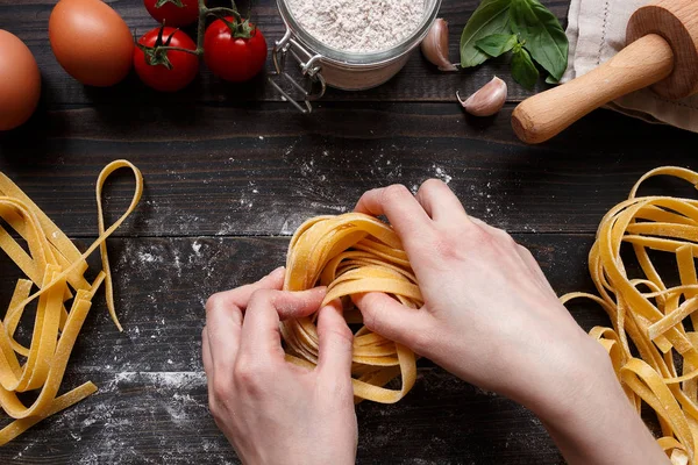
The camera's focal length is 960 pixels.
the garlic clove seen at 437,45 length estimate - 3.0 cm
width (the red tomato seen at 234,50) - 3.9 cm
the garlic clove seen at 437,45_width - 1.6 cm
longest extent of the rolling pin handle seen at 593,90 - 10.1 cm
